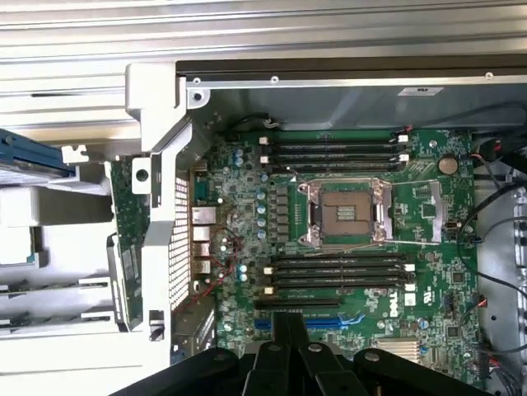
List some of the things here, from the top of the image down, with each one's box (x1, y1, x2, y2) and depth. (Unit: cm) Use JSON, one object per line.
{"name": "black cable", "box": [410, 101, 527, 130], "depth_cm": 27.1}
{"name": "black cable", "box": [225, 112, 273, 132], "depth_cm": 31.3}
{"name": "blue plastic part", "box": [0, 129, 75, 177], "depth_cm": 25.7}
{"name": "green expansion card", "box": [194, 130, 483, 387], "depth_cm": 35.2}
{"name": "green expansion card", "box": [105, 157, 150, 332], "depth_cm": 30.9}
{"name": "blue plastic part", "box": [254, 314, 366, 330], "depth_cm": 34.2}

